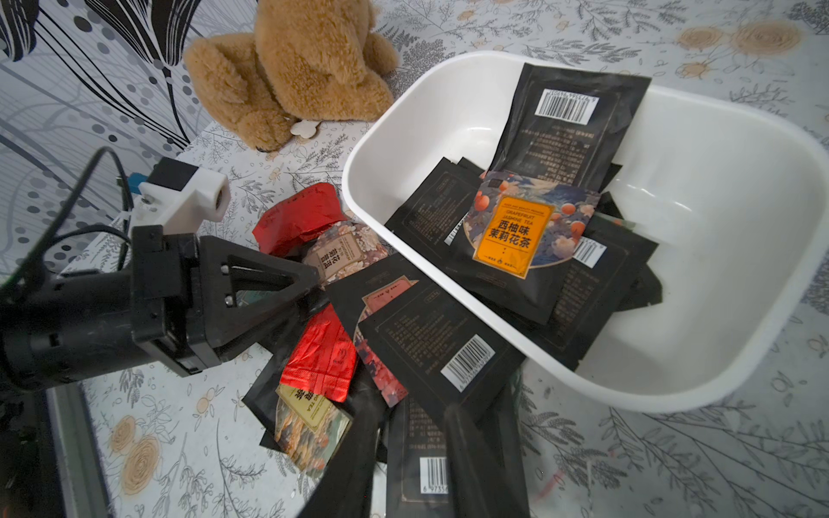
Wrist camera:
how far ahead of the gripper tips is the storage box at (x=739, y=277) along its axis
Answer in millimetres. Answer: Around 66mm
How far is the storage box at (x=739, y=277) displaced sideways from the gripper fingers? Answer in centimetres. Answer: Right by 16.6cm
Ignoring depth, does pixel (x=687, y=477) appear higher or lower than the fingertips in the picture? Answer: Lower
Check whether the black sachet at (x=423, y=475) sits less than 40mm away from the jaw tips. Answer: No
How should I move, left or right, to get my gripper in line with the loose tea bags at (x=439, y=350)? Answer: Right
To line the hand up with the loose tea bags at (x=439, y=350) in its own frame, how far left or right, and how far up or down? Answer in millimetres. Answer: Right by 17mm, down by 41mm
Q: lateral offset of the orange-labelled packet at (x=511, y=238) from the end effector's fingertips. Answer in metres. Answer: Right by 0.065m
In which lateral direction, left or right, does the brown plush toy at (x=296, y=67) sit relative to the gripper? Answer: Left
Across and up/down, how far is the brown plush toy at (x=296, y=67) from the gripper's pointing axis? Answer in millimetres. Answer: Left by 122mm, up by 119mm
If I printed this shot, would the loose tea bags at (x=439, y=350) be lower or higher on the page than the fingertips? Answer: Higher
